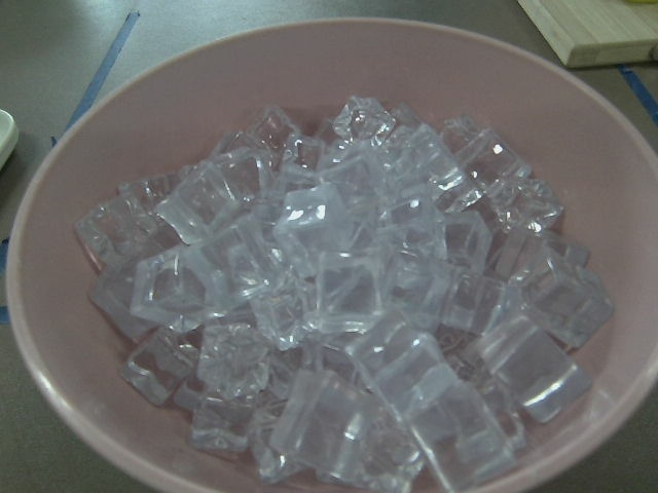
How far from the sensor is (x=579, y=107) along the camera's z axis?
17.6cm

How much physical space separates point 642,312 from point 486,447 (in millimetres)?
60

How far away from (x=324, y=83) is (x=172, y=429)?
161mm

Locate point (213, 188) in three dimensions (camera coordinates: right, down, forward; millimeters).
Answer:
(-47, -25, 194)

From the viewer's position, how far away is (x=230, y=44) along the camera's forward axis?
0.209m

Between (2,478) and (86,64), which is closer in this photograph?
(2,478)

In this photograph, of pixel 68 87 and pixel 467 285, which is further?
pixel 68 87

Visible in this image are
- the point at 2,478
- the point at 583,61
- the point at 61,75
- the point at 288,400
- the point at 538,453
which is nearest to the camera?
the point at 538,453

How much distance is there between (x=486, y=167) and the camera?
0.673 ft

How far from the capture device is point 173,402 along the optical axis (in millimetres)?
159

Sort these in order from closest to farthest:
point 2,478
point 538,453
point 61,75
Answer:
point 538,453, point 2,478, point 61,75

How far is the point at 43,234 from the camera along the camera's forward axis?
0.153 meters

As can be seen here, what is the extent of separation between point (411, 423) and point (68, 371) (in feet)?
0.311

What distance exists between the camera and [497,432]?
0.129 meters

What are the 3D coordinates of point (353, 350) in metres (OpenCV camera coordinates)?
(0.007, 0.032, 0.149)

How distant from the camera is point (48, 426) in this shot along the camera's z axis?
0.203 meters

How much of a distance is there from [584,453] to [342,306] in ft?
0.269

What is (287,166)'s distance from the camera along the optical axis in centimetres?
20.3

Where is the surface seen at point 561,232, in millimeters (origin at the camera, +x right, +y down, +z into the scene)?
(93, -7, 191)

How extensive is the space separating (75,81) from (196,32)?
11.0cm

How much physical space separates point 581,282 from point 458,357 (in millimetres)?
48

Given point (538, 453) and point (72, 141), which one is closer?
point (538, 453)

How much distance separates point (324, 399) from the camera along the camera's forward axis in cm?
14.2
